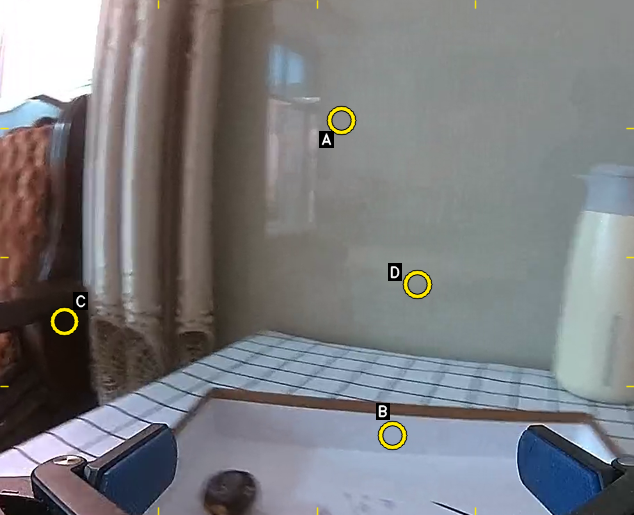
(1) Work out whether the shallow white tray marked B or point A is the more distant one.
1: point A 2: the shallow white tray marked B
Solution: 1
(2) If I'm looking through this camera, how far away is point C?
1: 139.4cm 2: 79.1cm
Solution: 2
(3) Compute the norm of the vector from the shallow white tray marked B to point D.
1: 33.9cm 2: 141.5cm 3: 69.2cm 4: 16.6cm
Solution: 1
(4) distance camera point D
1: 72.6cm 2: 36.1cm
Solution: 1
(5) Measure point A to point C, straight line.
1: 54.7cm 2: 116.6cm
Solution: 1
